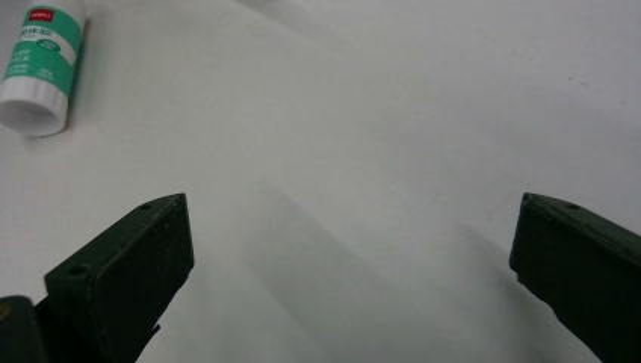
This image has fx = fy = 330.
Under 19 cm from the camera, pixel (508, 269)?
Yes.
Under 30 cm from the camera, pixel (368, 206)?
Yes.
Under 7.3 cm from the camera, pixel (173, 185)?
No.
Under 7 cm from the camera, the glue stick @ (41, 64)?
No.
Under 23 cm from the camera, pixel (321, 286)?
Yes.
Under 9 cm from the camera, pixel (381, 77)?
No.
